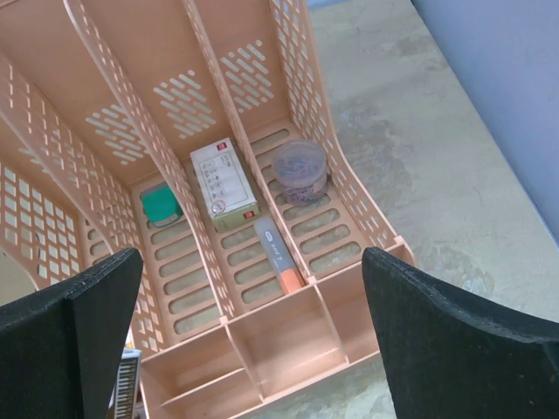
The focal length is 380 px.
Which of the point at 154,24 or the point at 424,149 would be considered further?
the point at 424,149

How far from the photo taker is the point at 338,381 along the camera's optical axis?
0.352m

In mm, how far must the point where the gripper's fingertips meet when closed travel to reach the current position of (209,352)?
230

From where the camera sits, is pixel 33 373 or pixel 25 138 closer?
pixel 33 373

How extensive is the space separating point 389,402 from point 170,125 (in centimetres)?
36.9

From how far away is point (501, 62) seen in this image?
0.451 meters

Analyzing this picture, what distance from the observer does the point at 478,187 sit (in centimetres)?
43.2

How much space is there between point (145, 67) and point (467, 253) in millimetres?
378

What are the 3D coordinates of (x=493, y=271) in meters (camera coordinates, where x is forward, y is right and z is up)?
(0.382, 0.209, -0.060)

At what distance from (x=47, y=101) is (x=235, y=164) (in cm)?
20.4

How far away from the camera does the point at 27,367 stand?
7.1 cm

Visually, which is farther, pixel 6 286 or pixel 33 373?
pixel 6 286

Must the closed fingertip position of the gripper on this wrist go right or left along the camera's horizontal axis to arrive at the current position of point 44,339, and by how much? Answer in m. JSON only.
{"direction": "left", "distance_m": 0.039}

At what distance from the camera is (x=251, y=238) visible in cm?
43.9

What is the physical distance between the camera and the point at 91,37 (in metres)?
0.290

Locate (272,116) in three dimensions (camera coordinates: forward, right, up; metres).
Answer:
(0.503, -0.010, 0.122)

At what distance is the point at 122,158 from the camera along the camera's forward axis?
17.91 inches

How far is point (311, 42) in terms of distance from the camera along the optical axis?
12.30 inches

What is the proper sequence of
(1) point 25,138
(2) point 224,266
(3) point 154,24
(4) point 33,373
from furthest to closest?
(2) point 224,266 → (3) point 154,24 → (1) point 25,138 → (4) point 33,373

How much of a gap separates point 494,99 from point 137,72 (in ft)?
1.369

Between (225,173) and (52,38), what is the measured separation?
0.213m

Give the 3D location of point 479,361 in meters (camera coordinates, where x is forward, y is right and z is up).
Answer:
(0.075, 0.038, -0.029)

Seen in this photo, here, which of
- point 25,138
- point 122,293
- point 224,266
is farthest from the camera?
point 224,266

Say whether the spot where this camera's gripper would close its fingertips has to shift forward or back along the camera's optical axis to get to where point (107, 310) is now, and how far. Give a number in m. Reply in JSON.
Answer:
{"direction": "back", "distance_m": 0.037}

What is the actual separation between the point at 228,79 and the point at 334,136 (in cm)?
15.3

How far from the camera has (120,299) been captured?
12.3 centimetres

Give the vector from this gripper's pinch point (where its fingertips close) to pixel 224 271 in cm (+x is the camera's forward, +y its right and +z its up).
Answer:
(27.3, -5.0, -5.2)
